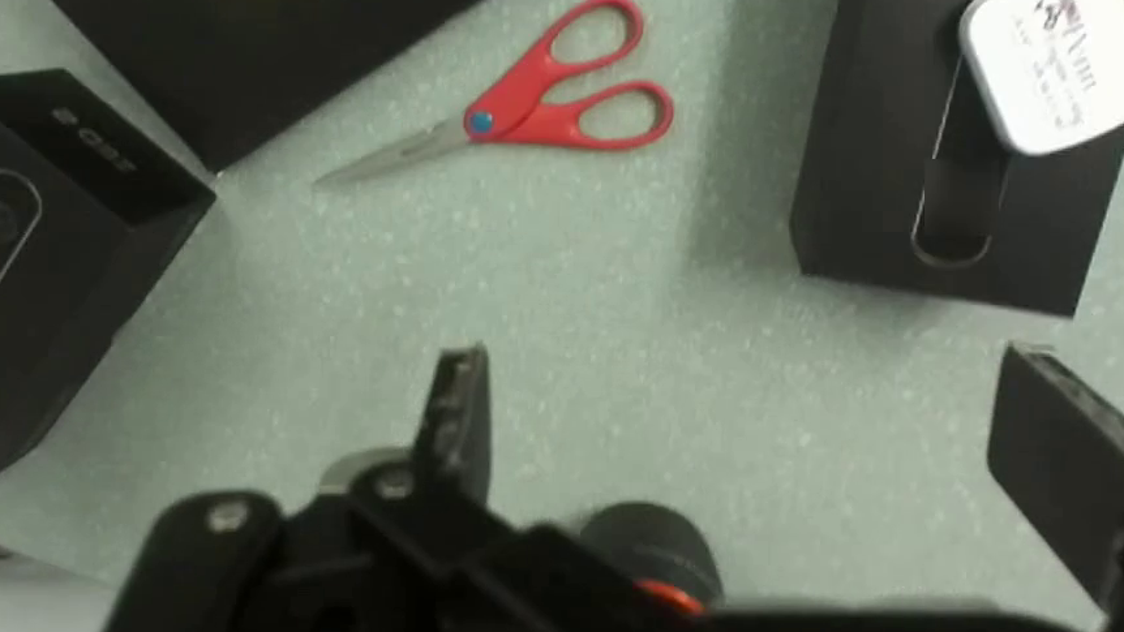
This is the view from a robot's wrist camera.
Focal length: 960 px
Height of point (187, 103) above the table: 2.4cm
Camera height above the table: 44.0cm
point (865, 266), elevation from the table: 7.5cm
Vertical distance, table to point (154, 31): 3.2cm
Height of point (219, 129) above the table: 1.9cm
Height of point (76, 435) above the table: 0.0cm
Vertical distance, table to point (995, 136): 7.3cm
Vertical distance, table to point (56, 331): 7.6cm
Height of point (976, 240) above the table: 7.4cm
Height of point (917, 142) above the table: 7.3cm
